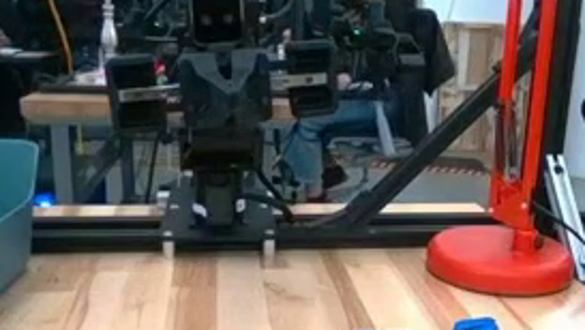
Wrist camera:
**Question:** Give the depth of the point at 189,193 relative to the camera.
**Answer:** The depth is 85.3 centimetres.

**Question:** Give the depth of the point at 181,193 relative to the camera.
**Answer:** The depth is 85.4 centimetres.

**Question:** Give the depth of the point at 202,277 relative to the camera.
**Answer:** The depth is 67.5 centimetres.

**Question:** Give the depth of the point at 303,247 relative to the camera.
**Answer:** The depth is 76.6 centimetres.

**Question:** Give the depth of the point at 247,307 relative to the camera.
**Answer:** The depth is 60.7 centimetres.

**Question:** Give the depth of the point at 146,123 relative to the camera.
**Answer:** The depth is 58.5 centimetres.

